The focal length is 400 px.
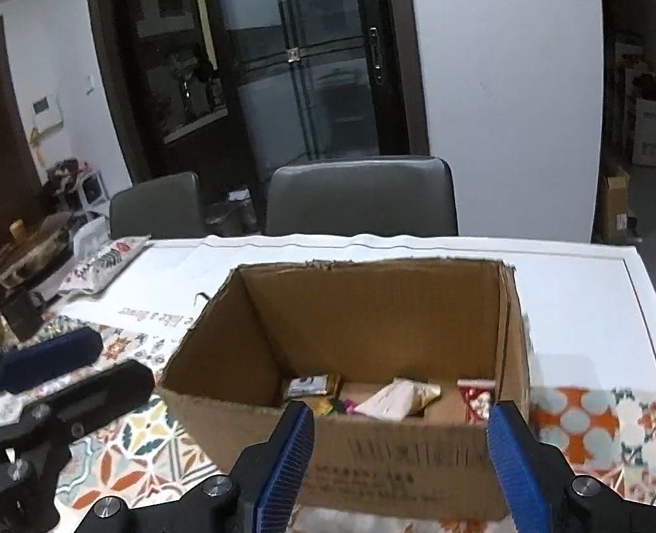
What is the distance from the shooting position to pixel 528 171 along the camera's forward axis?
1.19m

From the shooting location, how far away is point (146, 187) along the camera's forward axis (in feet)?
3.25

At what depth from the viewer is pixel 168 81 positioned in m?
2.60

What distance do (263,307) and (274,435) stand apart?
26.8 centimetres

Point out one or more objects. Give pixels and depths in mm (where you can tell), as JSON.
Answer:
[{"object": "pot", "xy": [18, 258]}, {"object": "open cardboard box", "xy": [395, 465], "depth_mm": 203}]

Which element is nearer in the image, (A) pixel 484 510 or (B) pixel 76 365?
(B) pixel 76 365

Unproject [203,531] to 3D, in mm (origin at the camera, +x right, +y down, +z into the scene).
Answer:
(-27, 51, 63)

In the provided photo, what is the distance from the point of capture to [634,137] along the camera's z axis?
240.1 centimetres

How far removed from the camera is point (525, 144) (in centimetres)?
114.4

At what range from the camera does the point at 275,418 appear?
0.674 ft

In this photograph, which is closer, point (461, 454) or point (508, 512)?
point (461, 454)

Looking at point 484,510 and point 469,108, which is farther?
point 469,108

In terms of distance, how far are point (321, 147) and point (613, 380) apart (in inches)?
56.71

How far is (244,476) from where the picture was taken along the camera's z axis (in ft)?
0.28

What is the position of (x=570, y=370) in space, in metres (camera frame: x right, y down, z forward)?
(0.244, 0.104, 0.338)

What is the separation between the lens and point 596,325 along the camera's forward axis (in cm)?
37.9

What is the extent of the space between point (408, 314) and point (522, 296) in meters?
0.22

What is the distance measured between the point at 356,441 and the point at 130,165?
2102 mm
